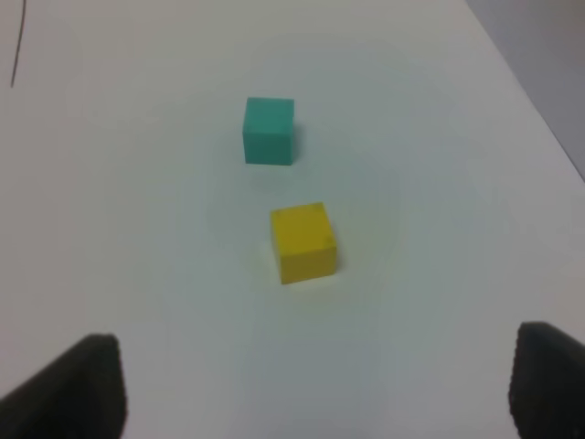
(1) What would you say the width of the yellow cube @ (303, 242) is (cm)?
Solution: 4.4 centimeters
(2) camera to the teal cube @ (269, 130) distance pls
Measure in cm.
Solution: 47.1 centimeters
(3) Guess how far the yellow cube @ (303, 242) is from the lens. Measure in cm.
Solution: 39.6 centimeters
